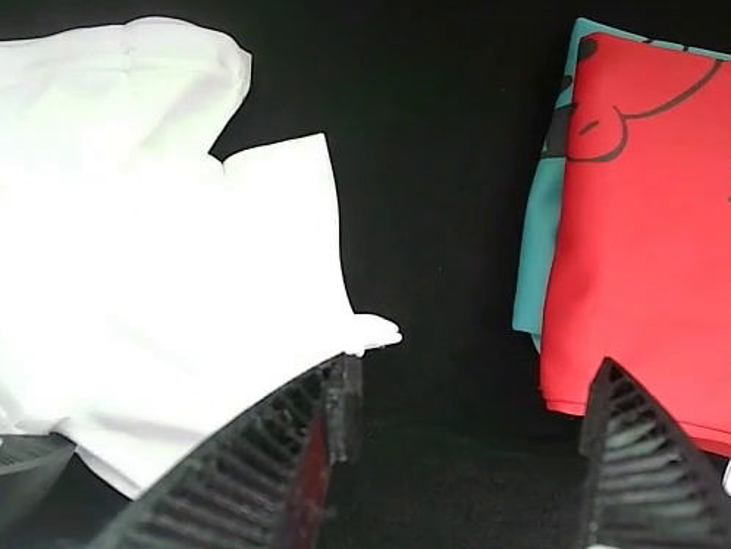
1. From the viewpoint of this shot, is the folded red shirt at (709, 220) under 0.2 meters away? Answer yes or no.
No
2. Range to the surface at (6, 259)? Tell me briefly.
Roughly 0.268 meters.
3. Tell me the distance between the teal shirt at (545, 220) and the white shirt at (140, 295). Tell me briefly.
Roughly 0.163 meters.
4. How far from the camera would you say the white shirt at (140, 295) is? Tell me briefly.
I'd estimate 0.269 meters.
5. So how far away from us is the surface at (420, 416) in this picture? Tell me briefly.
I'd estimate 0.278 meters.
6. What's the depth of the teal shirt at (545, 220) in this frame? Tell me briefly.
Roughly 0.260 meters.
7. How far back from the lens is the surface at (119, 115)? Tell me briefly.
0.271 meters, roughly.
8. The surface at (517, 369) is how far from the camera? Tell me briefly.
Approximately 0.277 meters.
